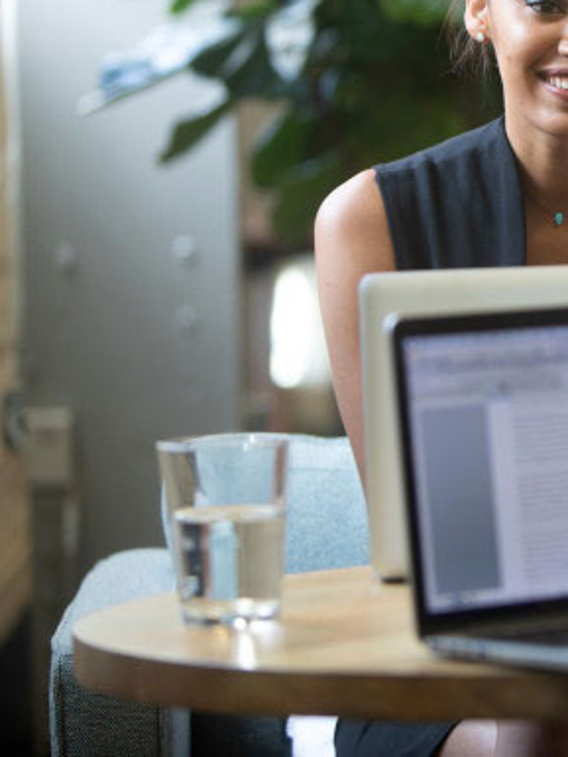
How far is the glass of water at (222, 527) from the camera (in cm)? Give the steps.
Endpoints: (222, 433), (222, 623)
Actual size: about 13.5 cm
Size in the image = 623 - 433 = 190 px
Focal length: about 3820 px
Depth = focal length * actual size / size in the image = 3820 * 13.5 / 190 = 271.4 cm
